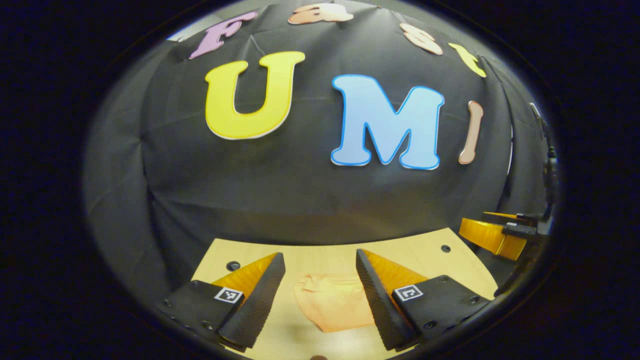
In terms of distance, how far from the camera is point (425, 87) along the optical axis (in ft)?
0.88

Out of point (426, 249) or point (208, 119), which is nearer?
point (208, 119)

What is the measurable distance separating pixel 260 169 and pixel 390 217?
0.35 metres

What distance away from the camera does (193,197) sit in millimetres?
317

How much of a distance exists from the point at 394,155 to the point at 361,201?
145 mm

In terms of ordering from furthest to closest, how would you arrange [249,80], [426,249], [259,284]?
[426,249], [249,80], [259,284]

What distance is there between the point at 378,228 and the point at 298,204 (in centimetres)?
23.2

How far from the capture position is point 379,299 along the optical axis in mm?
62

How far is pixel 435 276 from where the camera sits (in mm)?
245

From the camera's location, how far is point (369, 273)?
9.1cm

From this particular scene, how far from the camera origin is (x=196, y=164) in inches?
11.58

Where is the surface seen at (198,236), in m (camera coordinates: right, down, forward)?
(-0.377, 0.189, 0.366)

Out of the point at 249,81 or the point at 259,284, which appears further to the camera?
the point at 249,81

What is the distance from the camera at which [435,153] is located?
1.076 feet

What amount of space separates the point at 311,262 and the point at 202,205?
1.061 feet

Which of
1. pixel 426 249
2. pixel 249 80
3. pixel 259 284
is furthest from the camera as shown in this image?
pixel 426 249

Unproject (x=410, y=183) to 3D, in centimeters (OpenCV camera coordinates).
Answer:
(23.1, 0.0, 35.8)

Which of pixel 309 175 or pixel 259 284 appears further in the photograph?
pixel 309 175

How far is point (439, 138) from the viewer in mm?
315

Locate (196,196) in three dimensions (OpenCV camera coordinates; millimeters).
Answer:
(-312, 39, 319)

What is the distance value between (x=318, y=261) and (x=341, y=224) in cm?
12.1

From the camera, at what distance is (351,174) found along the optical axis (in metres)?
0.34

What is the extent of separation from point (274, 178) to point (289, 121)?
13.8 cm
